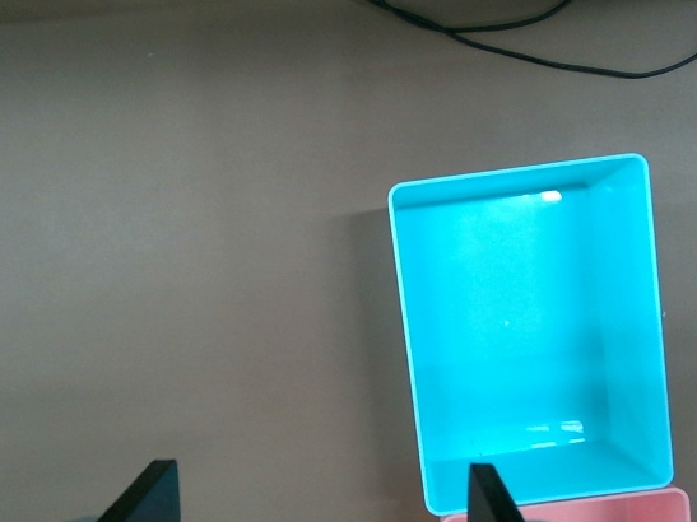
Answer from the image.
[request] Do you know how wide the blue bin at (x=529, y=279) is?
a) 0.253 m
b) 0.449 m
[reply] a
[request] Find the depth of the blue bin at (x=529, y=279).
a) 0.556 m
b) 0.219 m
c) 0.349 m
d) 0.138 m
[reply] a
